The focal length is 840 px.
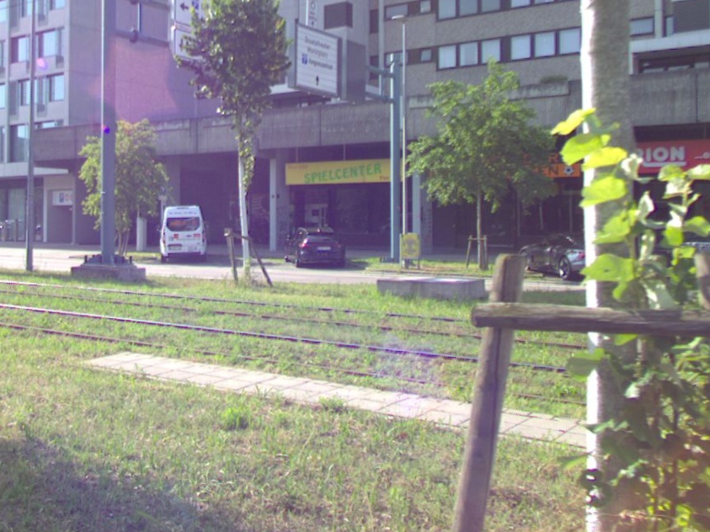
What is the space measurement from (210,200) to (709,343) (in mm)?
51371

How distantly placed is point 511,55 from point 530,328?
38764 mm

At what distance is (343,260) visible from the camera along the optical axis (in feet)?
104

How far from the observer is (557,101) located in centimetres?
3326

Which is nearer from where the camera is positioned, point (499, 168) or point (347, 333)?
point (347, 333)

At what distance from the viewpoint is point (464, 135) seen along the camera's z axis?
1225 inches

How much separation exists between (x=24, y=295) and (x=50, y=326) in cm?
431

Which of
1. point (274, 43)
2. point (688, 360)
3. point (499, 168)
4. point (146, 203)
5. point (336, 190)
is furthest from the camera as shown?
point (336, 190)

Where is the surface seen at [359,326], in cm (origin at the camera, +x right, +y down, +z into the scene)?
(1, 74, 1122)

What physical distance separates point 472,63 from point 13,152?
95.2 ft

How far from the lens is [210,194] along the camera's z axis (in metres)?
59.7

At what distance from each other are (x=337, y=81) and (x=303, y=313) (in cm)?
1577

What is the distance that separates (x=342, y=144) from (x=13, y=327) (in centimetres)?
2867

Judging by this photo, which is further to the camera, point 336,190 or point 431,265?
point 336,190

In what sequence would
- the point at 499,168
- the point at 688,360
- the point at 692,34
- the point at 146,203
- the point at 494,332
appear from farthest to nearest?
1. the point at 692,34
2. the point at 146,203
3. the point at 499,168
4. the point at 494,332
5. the point at 688,360

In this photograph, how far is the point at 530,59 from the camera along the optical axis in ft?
155

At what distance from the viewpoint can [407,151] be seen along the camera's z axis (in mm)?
36498

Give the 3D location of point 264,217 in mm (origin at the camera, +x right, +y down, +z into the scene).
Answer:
(-5196, -2651, 48270)

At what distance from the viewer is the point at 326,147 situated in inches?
1496

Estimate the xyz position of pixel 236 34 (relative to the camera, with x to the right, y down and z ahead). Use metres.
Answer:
(-2.37, -4.59, 16.76)

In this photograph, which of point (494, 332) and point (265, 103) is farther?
point (265, 103)

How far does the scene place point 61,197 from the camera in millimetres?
51924

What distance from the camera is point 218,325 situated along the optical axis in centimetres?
1090
